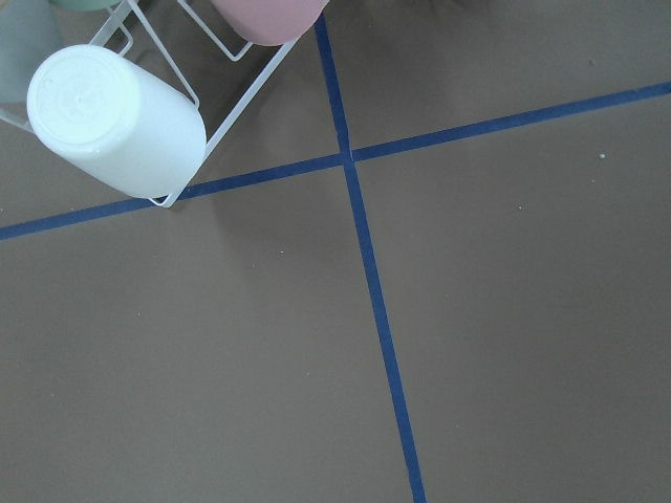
distance from camera to pixel (238, 297), in m?
0.395 metres.

distance from camera to pixel (209, 220), in m?
0.397 metres.

distance from camera to pixel (618, 257), in m?
0.384 metres.

